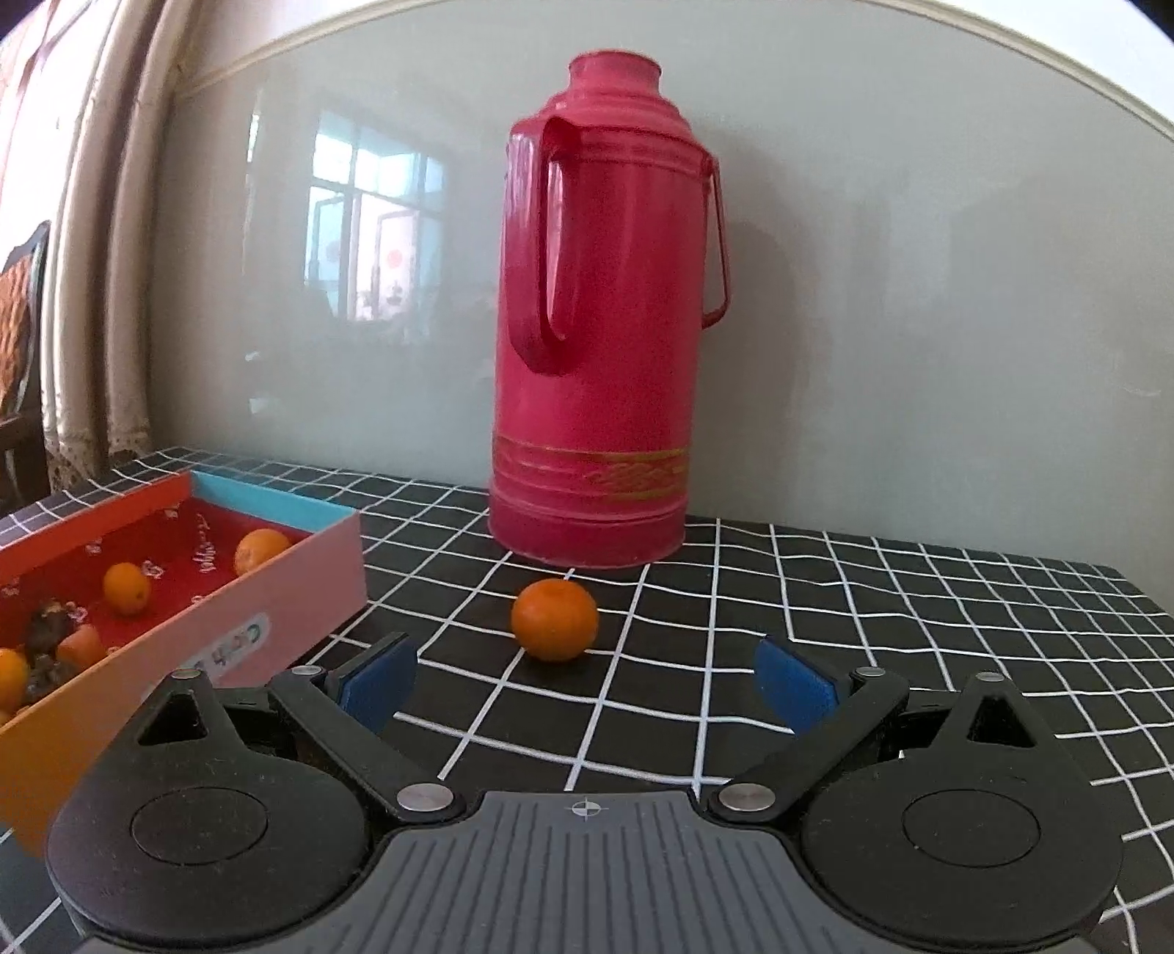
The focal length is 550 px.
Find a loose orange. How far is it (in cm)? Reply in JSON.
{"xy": [555, 618], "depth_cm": 24.8}
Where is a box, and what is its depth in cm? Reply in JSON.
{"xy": [219, 624], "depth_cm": 18.4}
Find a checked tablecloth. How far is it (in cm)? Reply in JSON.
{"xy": [880, 624], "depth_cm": 30.0}
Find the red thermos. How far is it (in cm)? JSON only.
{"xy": [599, 352], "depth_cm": 32.0}
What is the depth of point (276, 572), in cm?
21.5
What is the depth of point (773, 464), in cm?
45.7
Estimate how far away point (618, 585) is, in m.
0.338
